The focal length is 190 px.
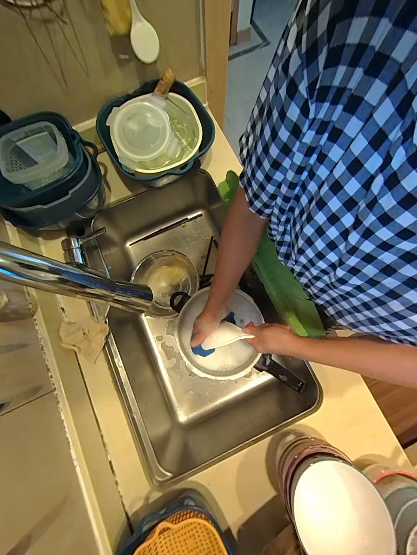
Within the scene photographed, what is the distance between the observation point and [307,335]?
451mm

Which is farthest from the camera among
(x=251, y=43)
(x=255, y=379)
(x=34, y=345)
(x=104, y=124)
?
(x=251, y=43)

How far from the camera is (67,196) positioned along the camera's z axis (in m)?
0.413

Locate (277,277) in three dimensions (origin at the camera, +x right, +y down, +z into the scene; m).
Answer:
(0.166, -0.001, 0.469)

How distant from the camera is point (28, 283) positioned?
0.513 feet

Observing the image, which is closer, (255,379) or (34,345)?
(34,345)

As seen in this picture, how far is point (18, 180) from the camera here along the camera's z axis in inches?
15.25

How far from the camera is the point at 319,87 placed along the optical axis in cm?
15.6

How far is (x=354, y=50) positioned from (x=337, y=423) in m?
0.579

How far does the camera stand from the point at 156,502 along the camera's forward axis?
1.278 ft

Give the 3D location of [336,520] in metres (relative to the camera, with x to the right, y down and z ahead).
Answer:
(0.192, 0.366, 0.293)

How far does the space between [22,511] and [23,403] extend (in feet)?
0.448

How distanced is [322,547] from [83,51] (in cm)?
92.9

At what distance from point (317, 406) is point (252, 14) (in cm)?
245.5

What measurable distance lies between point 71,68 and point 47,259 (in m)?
0.505

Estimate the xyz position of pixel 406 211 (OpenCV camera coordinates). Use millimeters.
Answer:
(165, -55, 163)

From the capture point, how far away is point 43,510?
0.938ft

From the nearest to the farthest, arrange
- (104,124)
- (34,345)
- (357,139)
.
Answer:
(357,139)
(34,345)
(104,124)

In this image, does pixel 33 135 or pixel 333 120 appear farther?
pixel 33 135

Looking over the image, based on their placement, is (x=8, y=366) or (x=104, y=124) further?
(x=104, y=124)

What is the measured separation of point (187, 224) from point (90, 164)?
13.49 inches

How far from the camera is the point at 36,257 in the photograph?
0.162 meters

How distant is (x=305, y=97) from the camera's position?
0.556 feet
